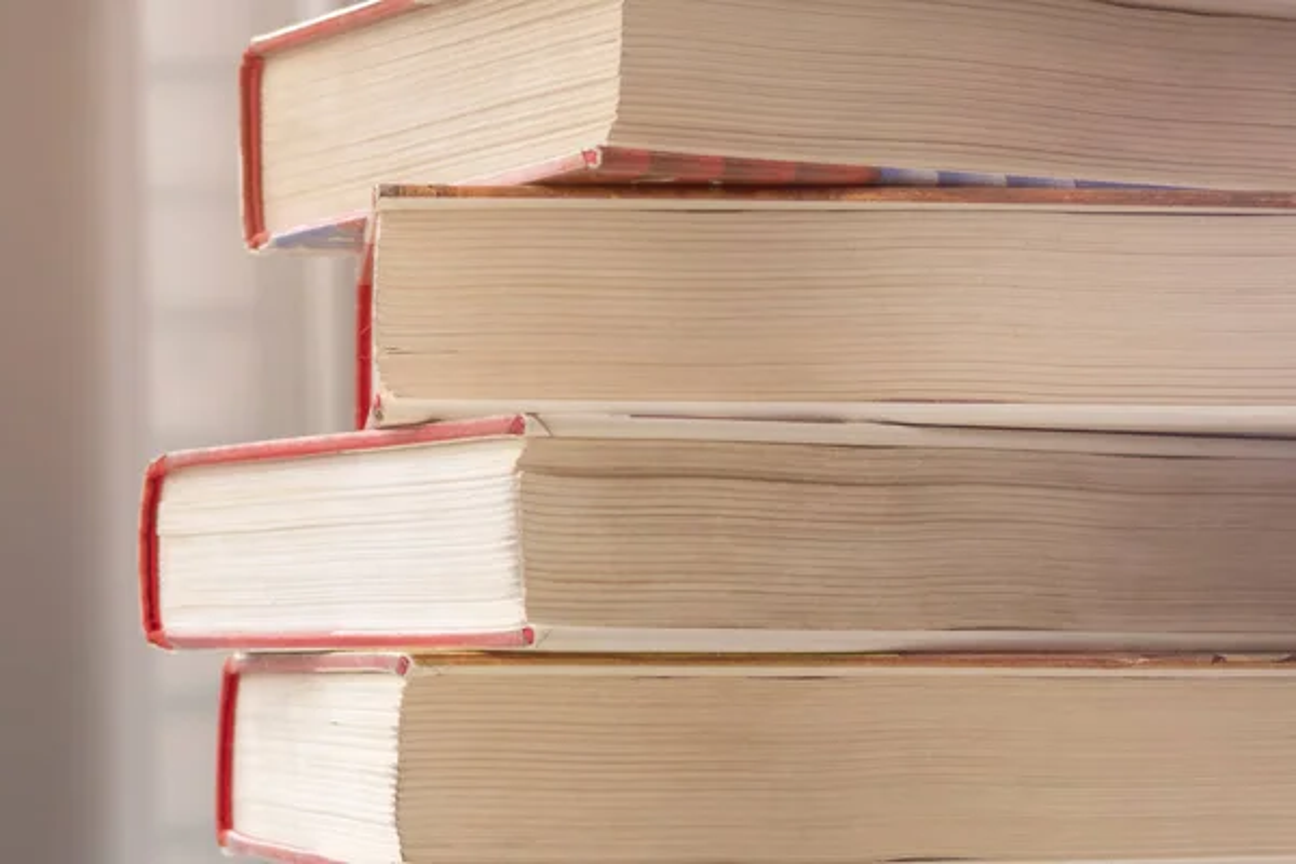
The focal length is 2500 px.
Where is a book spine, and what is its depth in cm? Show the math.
Position in the image: (152, 556)
Opposite edges: (150, 463), (154, 644)
Apparent size = sqrt((154 - 150)**2 + (644 - 463)**2) = 181 px
Real size ~ 4.5 cm
Distance = focal length * real size / apparent size = 2500 * 4.5 / 181 = 62.2 cm
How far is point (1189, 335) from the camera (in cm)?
57.0
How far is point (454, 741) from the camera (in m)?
0.54
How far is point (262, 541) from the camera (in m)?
0.59
